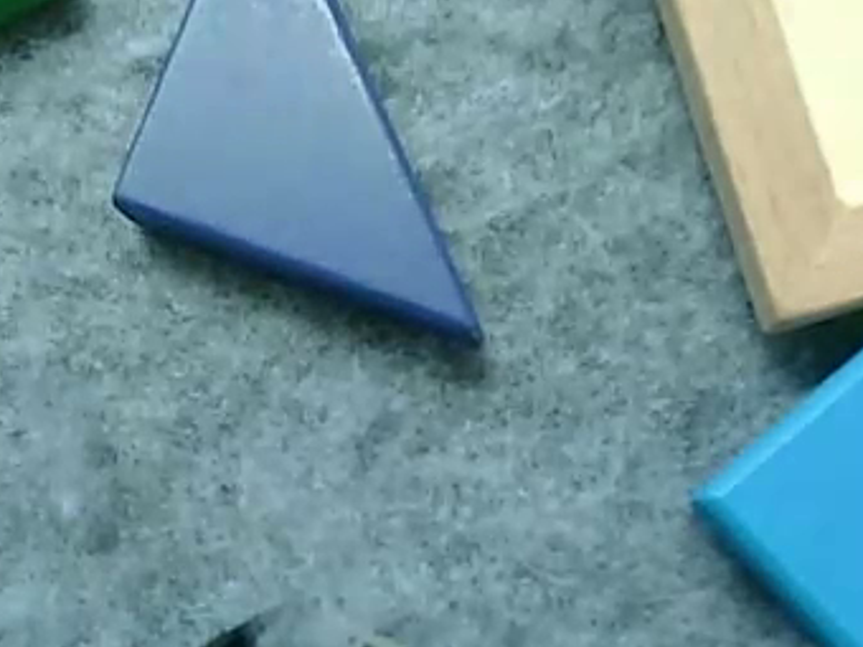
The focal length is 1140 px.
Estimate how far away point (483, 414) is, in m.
0.133
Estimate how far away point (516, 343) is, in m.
0.133
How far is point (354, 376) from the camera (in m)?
0.136
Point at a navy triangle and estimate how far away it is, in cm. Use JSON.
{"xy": [288, 138], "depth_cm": 13.1}
